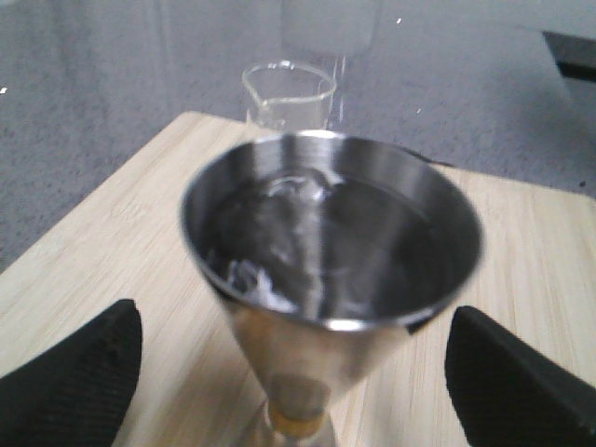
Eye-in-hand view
- Horizontally, relative to the jigger, is the cutting board at x=116, y=247 left or right in the picture?
- Left.
- Measured from the camera, is the jigger farther or closer than the cutting board at x=116, y=247?
- Closer.
